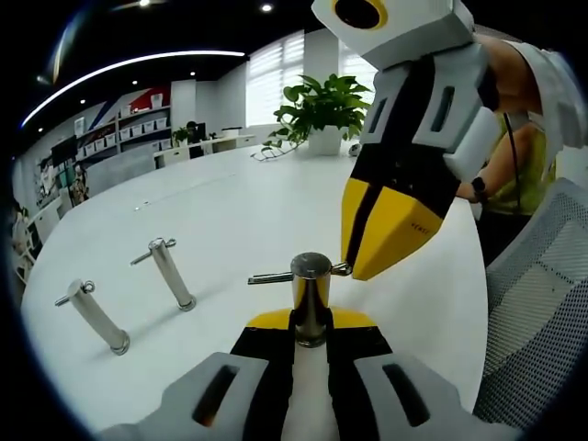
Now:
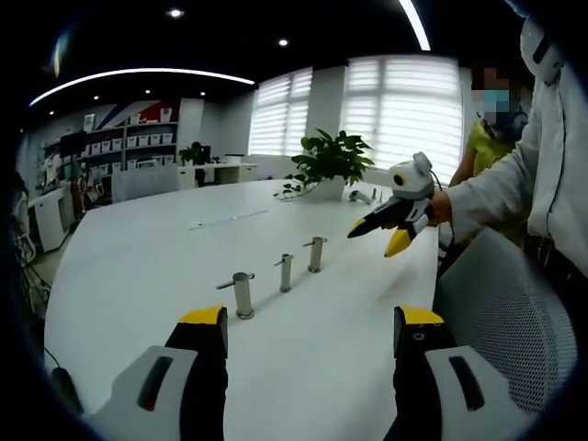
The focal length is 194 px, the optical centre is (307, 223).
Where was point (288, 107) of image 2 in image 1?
[282, 73]
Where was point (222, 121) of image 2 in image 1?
[217, 97]
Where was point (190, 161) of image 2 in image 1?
[184, 140]
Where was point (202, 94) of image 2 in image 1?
[192, 74]
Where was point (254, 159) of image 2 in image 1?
[253, 130]
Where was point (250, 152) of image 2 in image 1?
[248, 124]
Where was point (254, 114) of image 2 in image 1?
[247, 85]
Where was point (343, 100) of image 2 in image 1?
[339, 60]
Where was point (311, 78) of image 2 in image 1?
[304, 41]
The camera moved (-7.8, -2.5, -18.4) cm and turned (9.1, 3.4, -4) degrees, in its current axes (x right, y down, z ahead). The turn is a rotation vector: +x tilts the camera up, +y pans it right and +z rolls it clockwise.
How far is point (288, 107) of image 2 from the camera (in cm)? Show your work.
In image 1: (282, 73)
Lens distortion: too large to triangulate
Depth by eye ≈ 319.1 cm
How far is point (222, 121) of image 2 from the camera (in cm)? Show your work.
In image 1: (217, 97)
Lens distortion: too large to triangulate
Depth by eye ≈ 463.7 cm
